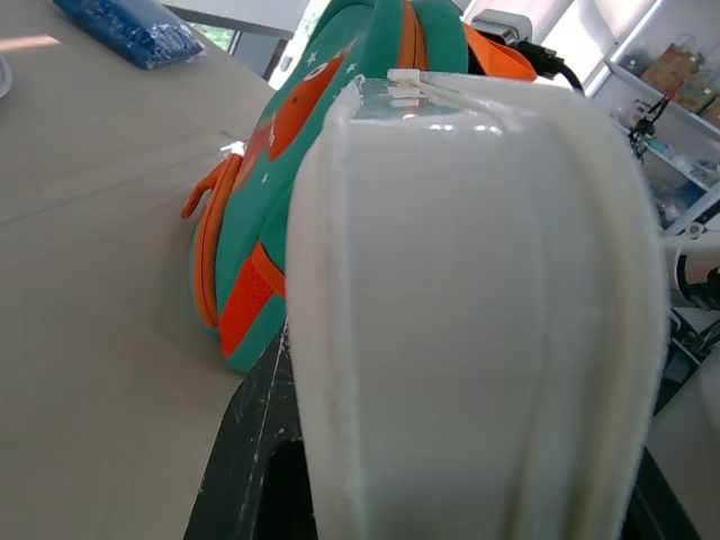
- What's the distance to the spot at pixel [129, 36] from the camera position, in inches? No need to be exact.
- Roughly 22 in.
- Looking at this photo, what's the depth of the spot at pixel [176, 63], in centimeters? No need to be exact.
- I'd estimate 66 cm.
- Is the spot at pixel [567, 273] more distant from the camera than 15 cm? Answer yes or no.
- No.
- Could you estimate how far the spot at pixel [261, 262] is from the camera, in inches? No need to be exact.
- The depth is 9 in.
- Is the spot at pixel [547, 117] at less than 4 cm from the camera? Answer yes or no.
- No.
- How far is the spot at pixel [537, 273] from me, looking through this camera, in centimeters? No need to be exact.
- Its depth is about 6 cm.
